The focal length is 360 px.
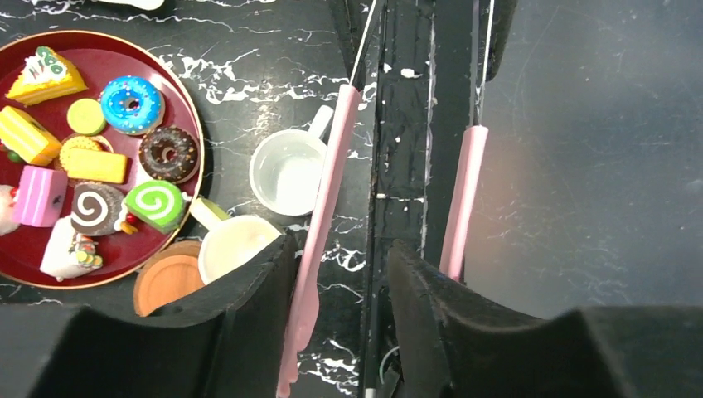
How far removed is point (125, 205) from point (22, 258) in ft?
0.466

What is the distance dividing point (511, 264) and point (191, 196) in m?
0.409

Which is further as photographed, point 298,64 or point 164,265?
point 298,64

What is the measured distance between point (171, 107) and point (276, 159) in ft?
0.580

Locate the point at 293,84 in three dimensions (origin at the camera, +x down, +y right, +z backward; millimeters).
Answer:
(-152, -67, -460)

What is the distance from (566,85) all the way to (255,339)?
549mm

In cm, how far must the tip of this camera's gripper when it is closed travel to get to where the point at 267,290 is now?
5.1

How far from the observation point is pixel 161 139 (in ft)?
1.345

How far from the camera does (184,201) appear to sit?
0.411 meters

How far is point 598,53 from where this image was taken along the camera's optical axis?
1.619 feet

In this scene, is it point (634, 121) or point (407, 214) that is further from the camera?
point (634, 121)

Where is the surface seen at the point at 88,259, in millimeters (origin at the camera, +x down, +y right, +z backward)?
(64, -288, -397)

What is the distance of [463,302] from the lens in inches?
3.21

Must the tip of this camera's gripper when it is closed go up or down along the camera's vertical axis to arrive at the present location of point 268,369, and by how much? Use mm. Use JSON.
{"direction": "down", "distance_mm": 33}

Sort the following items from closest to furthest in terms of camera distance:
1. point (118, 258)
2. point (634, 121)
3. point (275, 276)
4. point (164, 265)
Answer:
point (275, 276)
point (164, 265)
point (118, 258)
point (634, 121)

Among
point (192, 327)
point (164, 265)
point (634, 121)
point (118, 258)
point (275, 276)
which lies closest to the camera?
point (192, 327)

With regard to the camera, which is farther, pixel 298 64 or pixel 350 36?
pixel 298 64

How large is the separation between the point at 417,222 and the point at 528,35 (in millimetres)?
302

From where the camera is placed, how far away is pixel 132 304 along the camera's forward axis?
0.429 meters

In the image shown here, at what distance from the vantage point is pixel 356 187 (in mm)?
457

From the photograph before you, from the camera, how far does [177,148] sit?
1.345 ft

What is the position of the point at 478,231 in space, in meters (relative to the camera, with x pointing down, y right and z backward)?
(0.038, 0.174, -0.464)

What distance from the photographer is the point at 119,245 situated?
0.428m

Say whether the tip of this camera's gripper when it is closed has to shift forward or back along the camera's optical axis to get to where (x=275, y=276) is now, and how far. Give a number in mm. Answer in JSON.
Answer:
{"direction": "back", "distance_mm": 34}

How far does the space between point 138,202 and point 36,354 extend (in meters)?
0.410

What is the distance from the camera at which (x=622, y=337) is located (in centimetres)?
3.2

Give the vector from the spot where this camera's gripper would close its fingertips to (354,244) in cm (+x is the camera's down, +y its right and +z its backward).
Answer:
(3.5, 1.4, -30.3)
